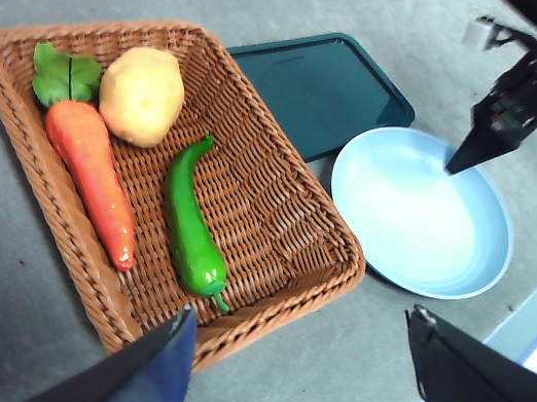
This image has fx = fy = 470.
<question>Pushing the orange-red carrot leftward: does that bring it nearer the image centre? Answer in JSON.</question>
<answer>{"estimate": "no"}</answer>
<question>Would a gripper entering from the left border of the photo reach the orange-red carrot sooner than one entering from the right border? Answer in JSON.</question>
<answer>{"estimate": "yes"}</answer>
<question>Would rotating the camera to the right push the yellow-brown potato further from the centre of view? Answer in JSON.</question>
<answer>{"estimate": "yes"}</answer>
<question>Picture a shutter sliding down over the image from the top. Which gets covered first: the yellow-brown potato or the pepper at <191, 222>? Answer in JSON.</question>
<answer>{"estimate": "the yellow-brown potato"}</answer>
<question>For the yellow-brown potato to be deleted by the crop, which half of the frame should be trimmed off, left or right? Answer in JSON.</question>
<answer>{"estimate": "left"}</answer>
